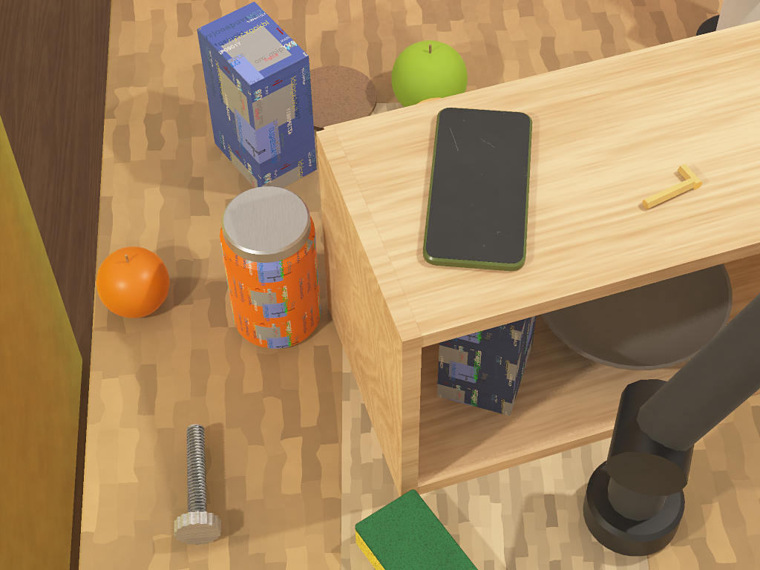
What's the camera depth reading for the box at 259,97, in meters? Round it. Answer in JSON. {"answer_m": 1.24}
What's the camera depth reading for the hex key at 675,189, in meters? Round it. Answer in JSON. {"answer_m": 1.02}
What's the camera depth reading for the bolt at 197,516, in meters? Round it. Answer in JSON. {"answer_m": 1.09}
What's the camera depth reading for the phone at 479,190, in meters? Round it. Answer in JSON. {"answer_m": 1.02}
